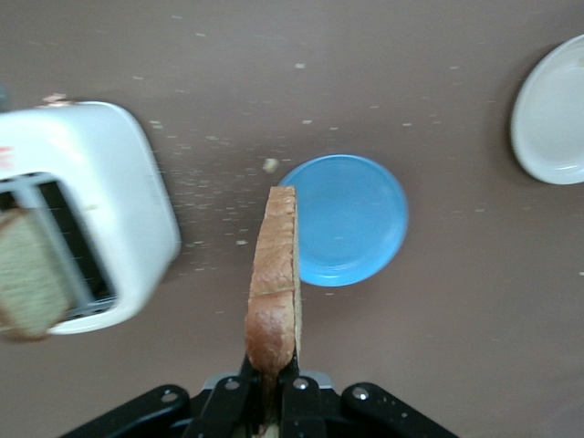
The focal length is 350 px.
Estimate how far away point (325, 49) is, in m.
0.44
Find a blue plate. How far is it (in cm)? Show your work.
Pixel: (351, 201)
Edge pixels: (335, 155), (362, 280)
Apparent size = √((362 − 335)² + (280 − 155)²) = 128 px
Real size ≈ 19.1 cm
Distance = focal length × real size / apparent size = 350 × 19.1 / 128 = 52.2 cm
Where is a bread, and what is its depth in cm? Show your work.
Pixel: (35, 294)
Edge pixels: (35, 217), (35, 338)
Apparent size = 338 − 217 = 121 px
Real size ≈ 10.9 cm
Distance = focal length × real size / apparent size = 350 × 10.9 / 121 = 31.5 cm
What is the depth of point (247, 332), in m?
0.13
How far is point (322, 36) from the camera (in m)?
0.43
